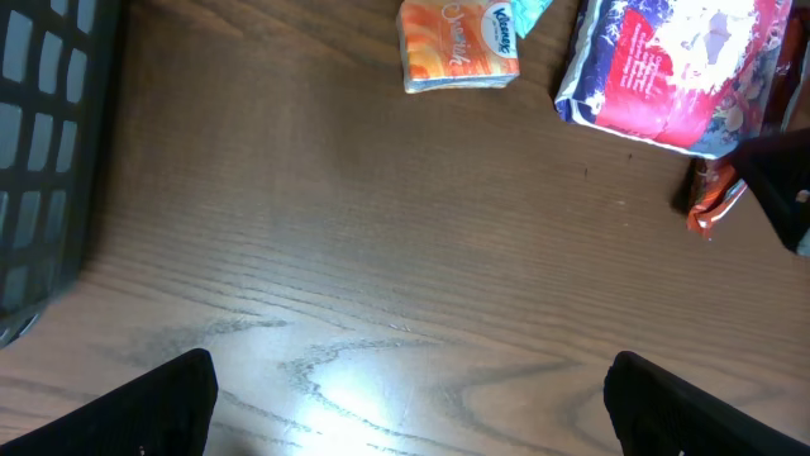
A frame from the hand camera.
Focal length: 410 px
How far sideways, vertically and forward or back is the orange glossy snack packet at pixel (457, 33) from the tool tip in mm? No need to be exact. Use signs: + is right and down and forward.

31, -69, 213

